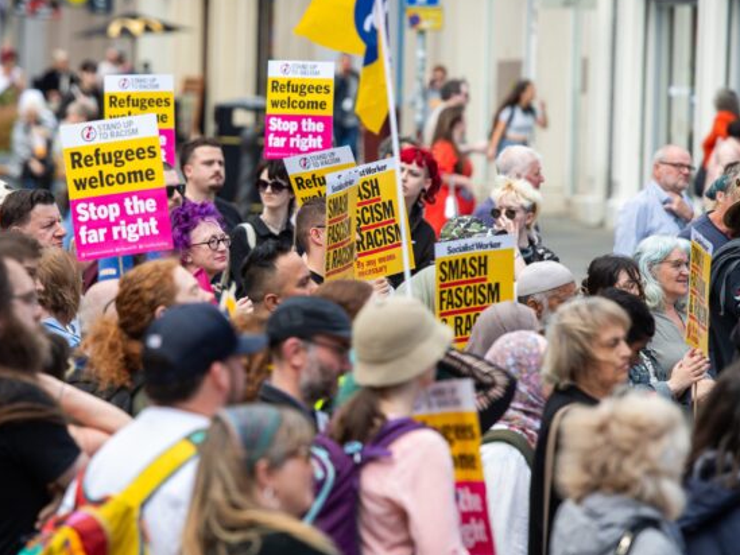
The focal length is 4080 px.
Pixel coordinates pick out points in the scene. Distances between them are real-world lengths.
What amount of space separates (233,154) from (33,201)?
1071 inches

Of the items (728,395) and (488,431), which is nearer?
(728,395)

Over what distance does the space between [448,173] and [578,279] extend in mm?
5943

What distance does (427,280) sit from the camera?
17.1m

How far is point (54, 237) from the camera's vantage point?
17589mm

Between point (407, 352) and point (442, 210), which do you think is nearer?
point (407, 352)

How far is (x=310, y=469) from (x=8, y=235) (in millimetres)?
1959

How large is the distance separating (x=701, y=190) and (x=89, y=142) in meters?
19.1

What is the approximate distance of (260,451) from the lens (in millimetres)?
8790

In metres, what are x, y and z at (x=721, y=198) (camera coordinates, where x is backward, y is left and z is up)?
(-18.46, -1.59, 0.36)

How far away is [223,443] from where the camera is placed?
880 centimetres

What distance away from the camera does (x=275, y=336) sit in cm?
1067

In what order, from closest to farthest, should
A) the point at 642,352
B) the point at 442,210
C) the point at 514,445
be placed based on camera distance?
1. the point at 514,445
2. the point at 642,352
3. the point at 442,210

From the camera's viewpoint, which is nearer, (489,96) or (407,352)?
(407,352)

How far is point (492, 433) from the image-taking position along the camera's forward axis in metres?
12.9

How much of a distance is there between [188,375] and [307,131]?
1415 cm

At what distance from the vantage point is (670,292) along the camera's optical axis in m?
17.2

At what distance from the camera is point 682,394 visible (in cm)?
1539

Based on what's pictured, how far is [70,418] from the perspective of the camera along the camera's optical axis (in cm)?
1087

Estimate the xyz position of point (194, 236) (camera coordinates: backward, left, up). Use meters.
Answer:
(-18.19, 0.78, 0.18)

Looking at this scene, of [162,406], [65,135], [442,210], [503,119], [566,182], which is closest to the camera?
[162,406]

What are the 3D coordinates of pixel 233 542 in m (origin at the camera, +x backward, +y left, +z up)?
(-8.62, 0.29, -0.56)

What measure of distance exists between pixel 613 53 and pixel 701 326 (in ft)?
107
